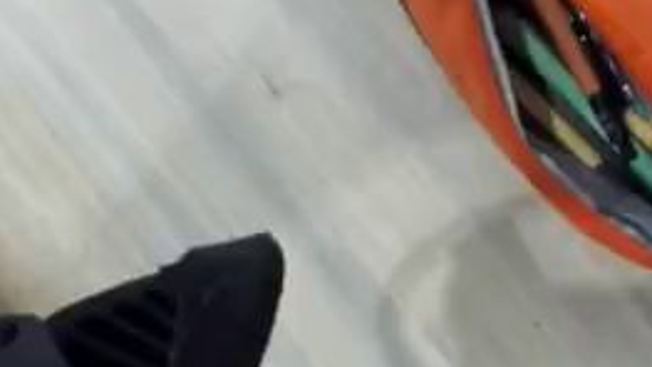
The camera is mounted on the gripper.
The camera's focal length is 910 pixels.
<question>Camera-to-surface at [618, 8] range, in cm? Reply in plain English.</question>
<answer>That's 30.9 cm.</answer>
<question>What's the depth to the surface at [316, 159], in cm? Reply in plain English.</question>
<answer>Somewhere near 44.7 cm.</answer>
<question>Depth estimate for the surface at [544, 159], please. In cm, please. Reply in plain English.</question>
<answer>The camera is 36.0 cm from the surface at [544, 159].</answer>
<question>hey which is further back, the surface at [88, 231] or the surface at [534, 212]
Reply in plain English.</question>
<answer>The surface at [88, 231] is the farther one.</answer>
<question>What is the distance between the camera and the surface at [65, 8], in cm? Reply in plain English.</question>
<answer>Somewhere near 48.0 cm.</answer>
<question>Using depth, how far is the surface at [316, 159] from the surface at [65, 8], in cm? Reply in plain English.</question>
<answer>About 14.8 cm.</answer>
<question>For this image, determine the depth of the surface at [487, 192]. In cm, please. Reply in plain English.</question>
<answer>Somewhere near 42.2 cm.</answer>
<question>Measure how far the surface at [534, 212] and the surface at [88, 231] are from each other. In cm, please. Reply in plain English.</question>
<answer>Estimated: 22.7 cm.</answer>
